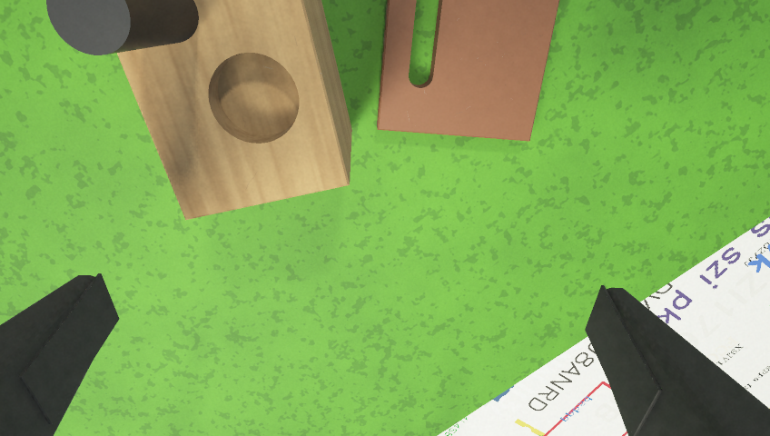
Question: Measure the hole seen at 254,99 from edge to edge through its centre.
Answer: Approximately 2cm.

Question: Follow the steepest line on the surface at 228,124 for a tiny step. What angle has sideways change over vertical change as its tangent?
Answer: Approximately 1°.

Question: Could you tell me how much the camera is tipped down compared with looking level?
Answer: Approximately 67°.

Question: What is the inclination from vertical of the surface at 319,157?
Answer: Approximately 90°.

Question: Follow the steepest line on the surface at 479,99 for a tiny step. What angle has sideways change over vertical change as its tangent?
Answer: Approximately 90°.

